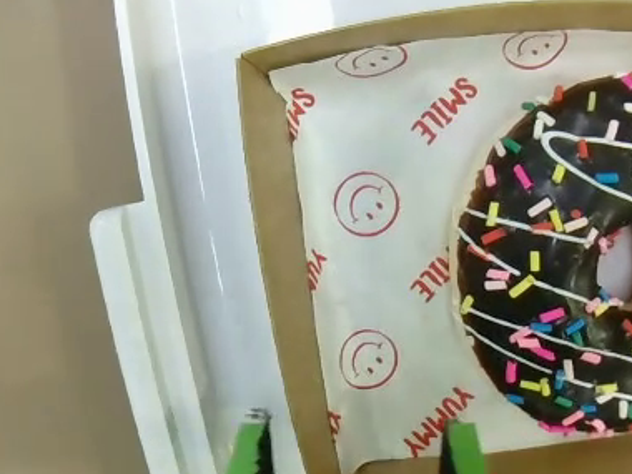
Of the two, the sprinkled donut located at <541, 290> and the card tray located at <283, 261>, the farther is the card tray.
The direct distance between the card tray located at <283, 261> and the sprinkled donut located at <541, 290> works out to 0.06 meters.
The estimated depth of the point at <180, 296> from the camera is 0.16 meters.
The vector from the point at <180, 296> to the point at <494, 306> has a length of 0.08 meters.
Relative to the camera, the point at <102, 92> sits at a depth of 0.17 meters.
The range from the camera to the point at <44, 80> is 0.18 meters.
